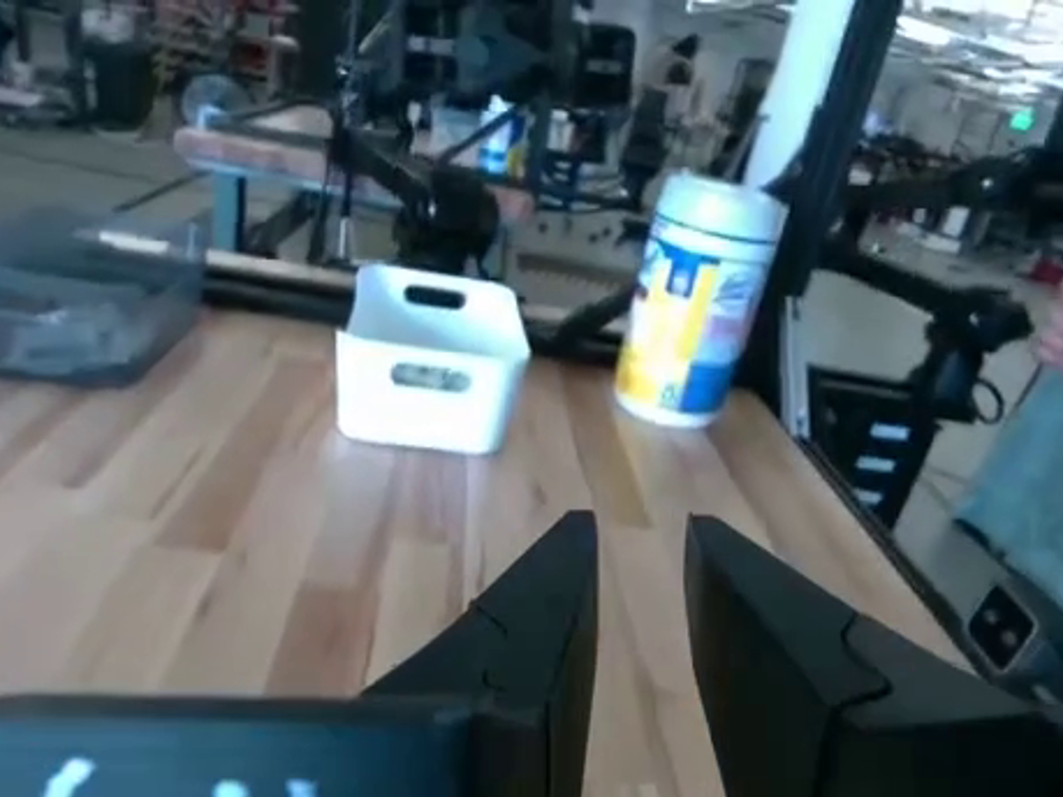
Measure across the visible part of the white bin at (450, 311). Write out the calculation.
Physical size ≈ 13.1 cm
Edge pixels: (337, 347), (522, 377)
Size in the image = √((522 - 337)² + (377 - 347)²) = 187 px
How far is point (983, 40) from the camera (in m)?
2.969
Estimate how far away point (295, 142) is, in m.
1.701
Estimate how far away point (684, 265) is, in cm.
64.9
